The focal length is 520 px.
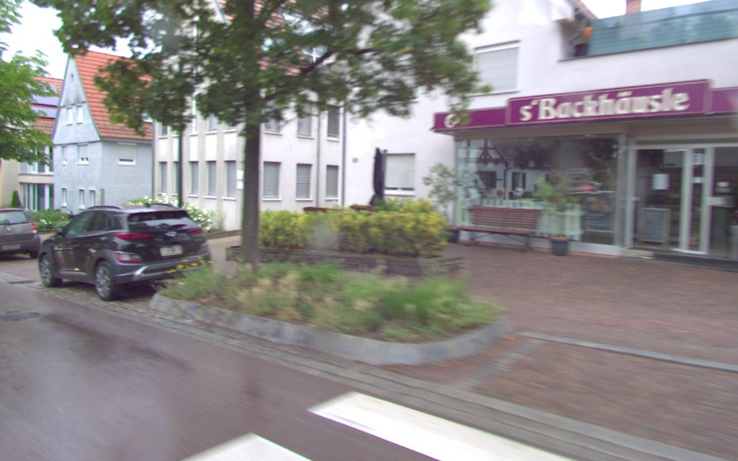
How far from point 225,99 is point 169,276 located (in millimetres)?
3389

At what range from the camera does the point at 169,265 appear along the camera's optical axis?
28.7 feet

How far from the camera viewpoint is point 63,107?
107 feet

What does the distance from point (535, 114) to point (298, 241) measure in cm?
615

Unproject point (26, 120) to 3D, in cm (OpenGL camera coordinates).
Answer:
(-1401, 439, -2118)

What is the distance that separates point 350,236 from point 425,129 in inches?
187

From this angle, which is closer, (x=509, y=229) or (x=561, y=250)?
(x=561, y=250)

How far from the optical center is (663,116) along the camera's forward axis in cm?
965

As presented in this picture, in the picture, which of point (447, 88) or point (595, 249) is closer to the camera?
point (447, 88)

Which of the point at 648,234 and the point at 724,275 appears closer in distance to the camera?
the point at 724,275

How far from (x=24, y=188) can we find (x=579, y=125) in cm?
4244

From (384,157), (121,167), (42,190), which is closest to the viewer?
(384,157)

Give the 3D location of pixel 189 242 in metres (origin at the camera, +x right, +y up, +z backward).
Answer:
(-3.14, -0.20, -9.13)

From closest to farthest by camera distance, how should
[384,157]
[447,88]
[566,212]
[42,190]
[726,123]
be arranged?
[447,88] → [726,123] → [566,212] → [384,157] → [42,190]

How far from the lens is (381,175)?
48.0 feet

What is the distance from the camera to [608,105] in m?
10.3

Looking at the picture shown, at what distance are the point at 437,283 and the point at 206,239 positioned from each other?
416 centimetres

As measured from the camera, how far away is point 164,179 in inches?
1014

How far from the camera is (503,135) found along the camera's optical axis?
1238 cm

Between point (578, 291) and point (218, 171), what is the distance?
1745 cm

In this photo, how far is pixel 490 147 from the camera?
15454 mm

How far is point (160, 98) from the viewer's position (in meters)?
7.55

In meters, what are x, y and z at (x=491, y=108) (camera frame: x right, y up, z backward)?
(2.86, 2.78, -11.99)
